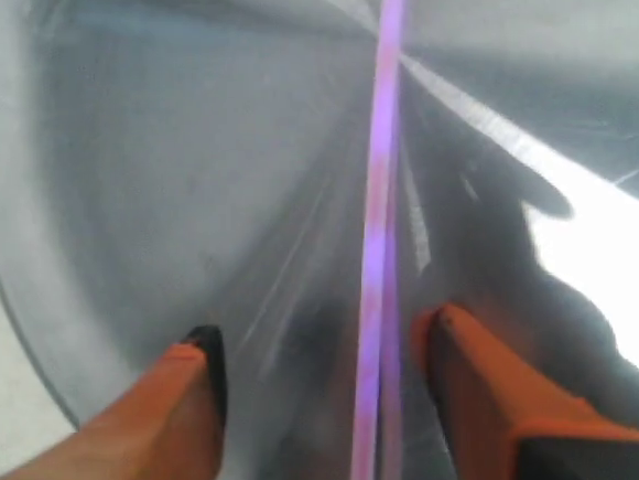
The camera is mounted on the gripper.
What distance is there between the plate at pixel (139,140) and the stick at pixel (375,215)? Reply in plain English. The estimated distance from the stick at pixel (375,215) to the plate at pixel (139,140) is 0.078 m.
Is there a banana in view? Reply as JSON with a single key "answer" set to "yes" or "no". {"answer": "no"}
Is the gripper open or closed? The gripper is open.
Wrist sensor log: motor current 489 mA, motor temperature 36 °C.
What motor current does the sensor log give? The motor current is 489 mA.
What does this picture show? A blurry close-up shows a thin purple-pink stick against a shiny grey metallic surface, with orange and black gripper fingers on either side of its lower end.
